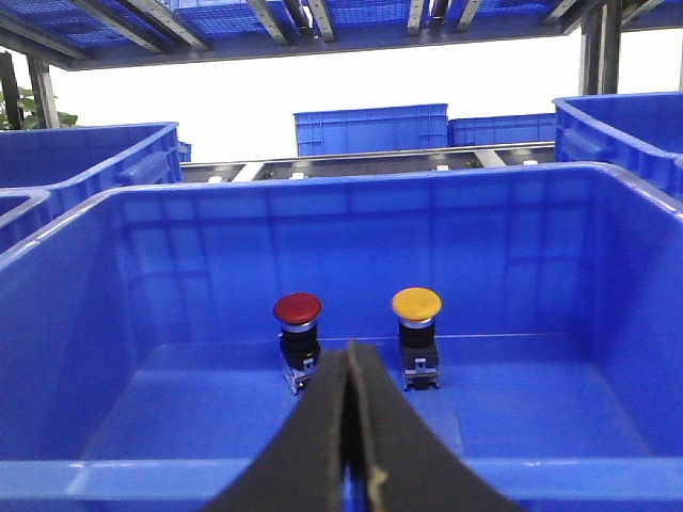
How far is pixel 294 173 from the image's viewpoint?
41.37 inches

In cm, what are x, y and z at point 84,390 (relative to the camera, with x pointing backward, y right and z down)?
(-38.6, -19.1, 10.7)

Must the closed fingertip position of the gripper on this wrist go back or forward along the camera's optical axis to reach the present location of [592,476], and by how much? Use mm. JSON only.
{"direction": "forward", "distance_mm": 33}

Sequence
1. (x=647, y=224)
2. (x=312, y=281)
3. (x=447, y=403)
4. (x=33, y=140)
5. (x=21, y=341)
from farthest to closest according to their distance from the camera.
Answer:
(x=33, y=140), (x=312, y=281), (x=447, y=403), (x=647, y=224), (x=21, y=341)

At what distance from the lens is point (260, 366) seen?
1.503 ft

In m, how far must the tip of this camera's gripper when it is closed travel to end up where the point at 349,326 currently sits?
0.367

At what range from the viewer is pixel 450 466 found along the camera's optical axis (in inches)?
2.78

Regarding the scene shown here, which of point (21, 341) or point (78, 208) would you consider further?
point (78, 208)

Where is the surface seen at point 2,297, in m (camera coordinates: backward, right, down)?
(-0.309, -0.201, 0.031)

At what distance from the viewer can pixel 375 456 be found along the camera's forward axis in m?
0.074

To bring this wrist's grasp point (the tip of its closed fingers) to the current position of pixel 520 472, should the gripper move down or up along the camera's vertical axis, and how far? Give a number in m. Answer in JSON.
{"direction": "down", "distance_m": 0.034}

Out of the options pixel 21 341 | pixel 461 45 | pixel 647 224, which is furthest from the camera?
pixel 461 45

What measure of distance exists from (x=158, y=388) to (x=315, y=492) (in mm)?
415

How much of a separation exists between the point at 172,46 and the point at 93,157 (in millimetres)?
1205

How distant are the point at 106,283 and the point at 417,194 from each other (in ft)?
0.858

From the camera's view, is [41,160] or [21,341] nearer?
[21,341]

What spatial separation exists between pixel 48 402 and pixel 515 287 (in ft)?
1.195

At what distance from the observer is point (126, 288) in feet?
1.487

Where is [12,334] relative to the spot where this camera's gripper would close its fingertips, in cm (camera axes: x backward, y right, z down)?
(-19.8, -20.0, 2.2)

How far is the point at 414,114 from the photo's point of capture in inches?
52.65

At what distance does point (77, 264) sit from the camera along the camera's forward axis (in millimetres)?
386

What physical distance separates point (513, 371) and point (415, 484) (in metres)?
0.390

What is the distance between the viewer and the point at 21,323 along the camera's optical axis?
1.063 feet

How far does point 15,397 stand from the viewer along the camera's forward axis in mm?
315

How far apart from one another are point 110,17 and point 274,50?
532mm

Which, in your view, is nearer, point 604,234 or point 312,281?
point 604,234

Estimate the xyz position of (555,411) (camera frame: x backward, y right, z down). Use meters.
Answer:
(-0.385, 0.153, 0.122)
